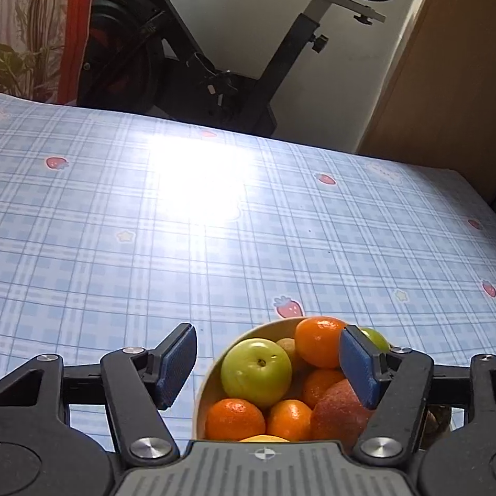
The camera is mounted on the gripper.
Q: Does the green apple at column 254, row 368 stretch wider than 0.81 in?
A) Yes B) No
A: A)
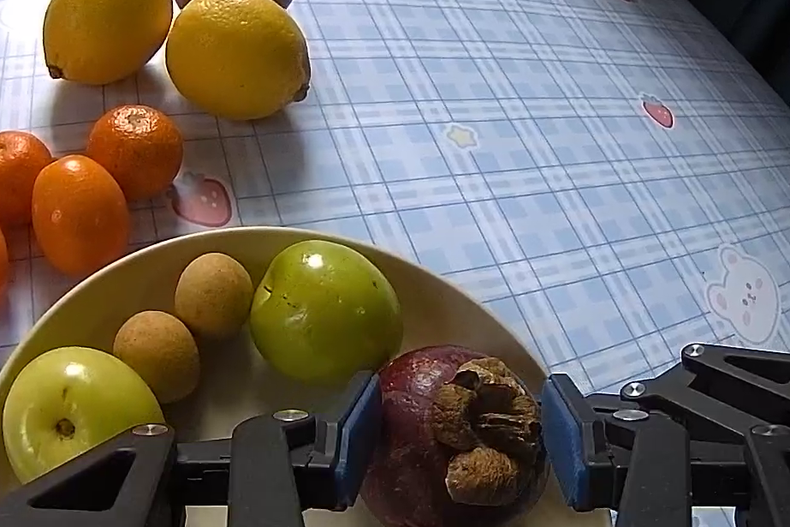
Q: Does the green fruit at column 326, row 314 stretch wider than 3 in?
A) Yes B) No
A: B)
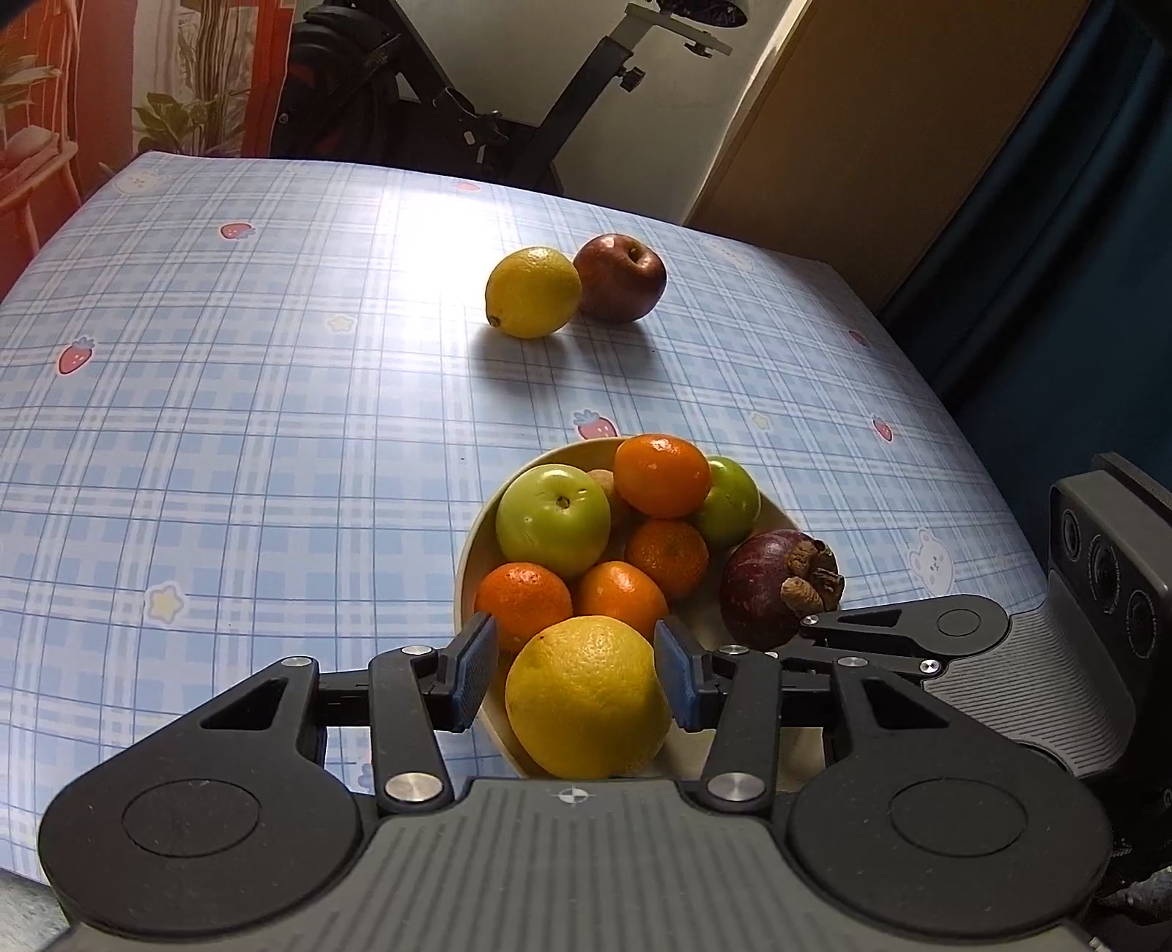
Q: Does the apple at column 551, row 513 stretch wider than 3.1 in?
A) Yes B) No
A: B)
